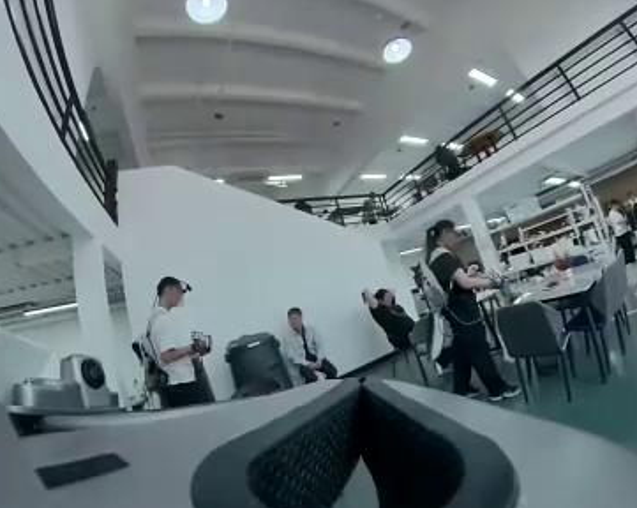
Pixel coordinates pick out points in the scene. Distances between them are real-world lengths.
straight-line distance the point at <404, 78> to the point at <258, 219> = 3.98 meters
the point at <472, 346> vs the point at <422, 122> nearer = the point at <472, 346>
far object the point at <274, 193> vs the point at <404, 78> = the point at <274, 193>
camera-nearest of the point at <364, 240> and the point at <258, 219> = the point at <258, 219>
the point at <170, 99> camera distance = 4.37 meters
